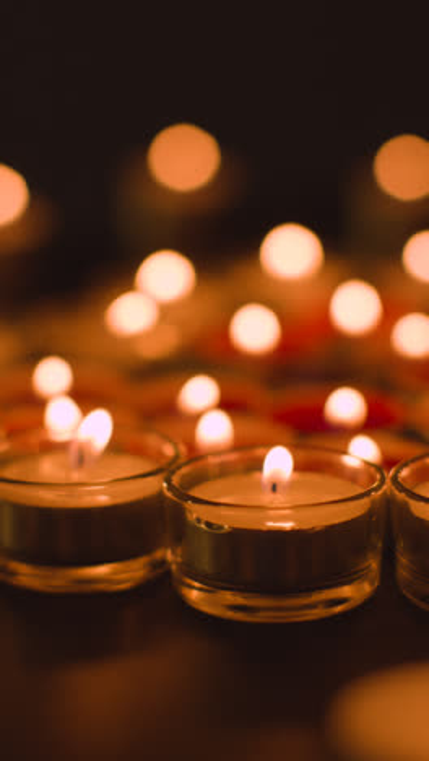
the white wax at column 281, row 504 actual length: 4 cm
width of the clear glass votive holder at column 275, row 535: 5 cm
